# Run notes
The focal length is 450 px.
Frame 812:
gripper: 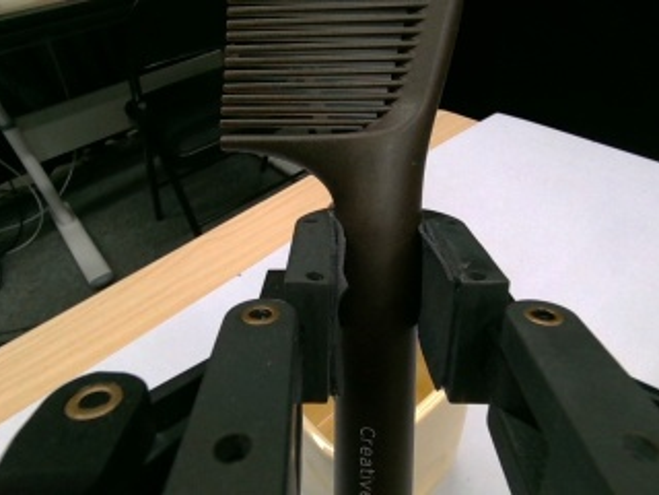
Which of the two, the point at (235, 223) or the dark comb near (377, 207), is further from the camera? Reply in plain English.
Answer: The point at (235, 223) is further.
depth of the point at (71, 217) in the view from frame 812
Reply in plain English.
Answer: It's 154.2 centimetres away.
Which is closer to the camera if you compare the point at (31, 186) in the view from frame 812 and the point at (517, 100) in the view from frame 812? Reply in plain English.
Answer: The point at (517, 100) in the view from frame 812 sits closer.
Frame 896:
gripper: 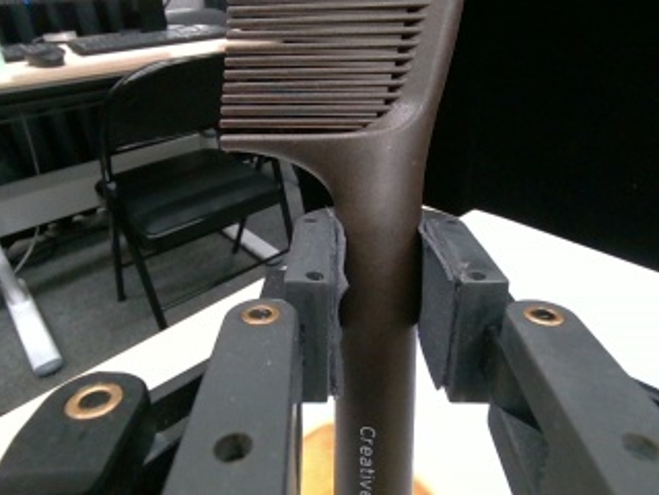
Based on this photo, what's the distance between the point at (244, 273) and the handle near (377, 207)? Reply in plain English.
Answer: The distance is about 151.3 centimetres.
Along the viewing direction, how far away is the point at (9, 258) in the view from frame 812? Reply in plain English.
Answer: 147.9 centimetres from the camera.
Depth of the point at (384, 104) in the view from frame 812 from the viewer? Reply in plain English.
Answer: The camera is 9.4 centimetres from the point at (384, 104) in the view from frame 812.
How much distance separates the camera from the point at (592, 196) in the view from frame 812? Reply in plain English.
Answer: About 42.7 centimetres.
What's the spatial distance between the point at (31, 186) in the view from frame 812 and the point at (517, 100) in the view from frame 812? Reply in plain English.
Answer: roughly 173.8 centimetres
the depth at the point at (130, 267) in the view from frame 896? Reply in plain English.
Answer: The depth is 163.6 centimetres.
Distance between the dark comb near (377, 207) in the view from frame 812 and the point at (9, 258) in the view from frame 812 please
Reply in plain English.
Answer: The distance is about 173.6 centimetres.
